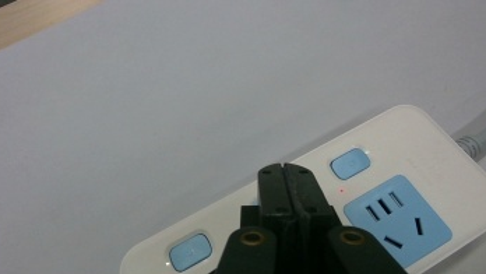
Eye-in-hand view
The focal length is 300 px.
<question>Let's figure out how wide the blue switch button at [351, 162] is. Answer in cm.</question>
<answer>about 1.1 cm</answer>
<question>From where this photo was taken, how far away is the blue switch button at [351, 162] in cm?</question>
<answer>about 14.4 cm</answer>
